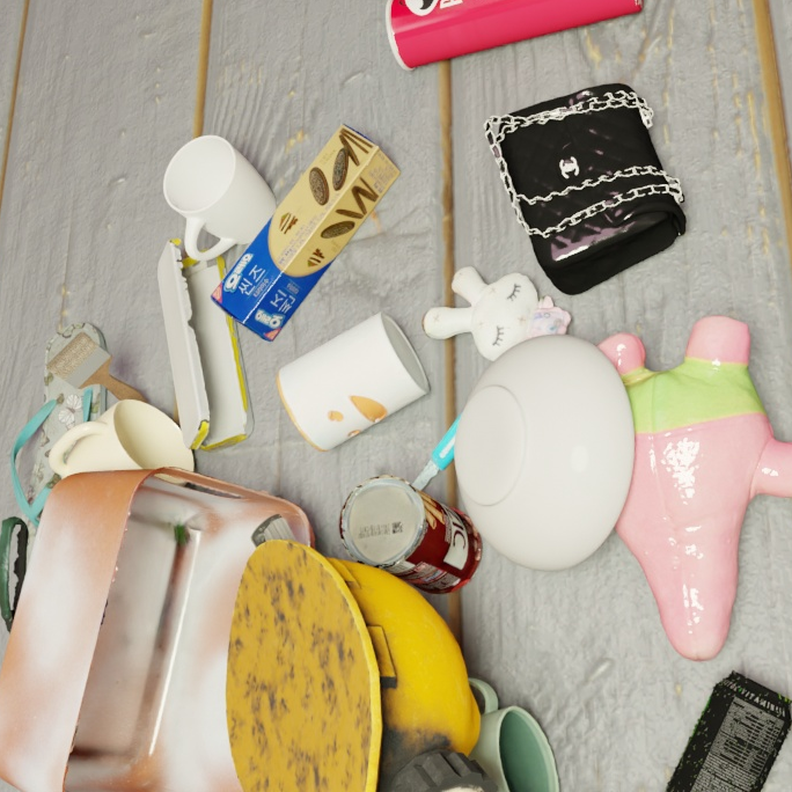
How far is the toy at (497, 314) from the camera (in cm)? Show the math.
Endpoints: (423, 317), (571, 317)
Physical size: about 12.3 cm
Size in pixels = 571 - 423 = 148 px
Focal length: about 1060 px
Depth = focal length * physical size / size in pixels = 1060 * 12.3 / 148 = 88.1 cm
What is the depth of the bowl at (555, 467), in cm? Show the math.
Endpoints: (543, 336), (543, 570)
Physical size: about 17.2 cm
Size in pixels = 570 - 336 = 234 px
Depth = focal length * physical size / size in pixels = 1060 * 17.2 / 234 = 77.9 cm
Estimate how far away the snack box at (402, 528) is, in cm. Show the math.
Endpoints: (344, 501), (477, 568)
Physical size: about 11.5 cm
Size in pixels = sqrt((477 - 344)^2 + (568 - 501)^2) = 149 px
Depth = focal length * physical size / size in pixels = 1060 * 11.5 / 149 = 81.8 cm
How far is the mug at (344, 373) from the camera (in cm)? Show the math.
Endpoints: (290, 420), (414, 349)
Physical size: about 12.2 cm
Size in pixels = sqrt((414 - 290)^2 + (420 - 349)^2) = 143 px
Depth = focal length * physical size / size in pixels = 1060 * 12.2 / 143 = 90.4 cm
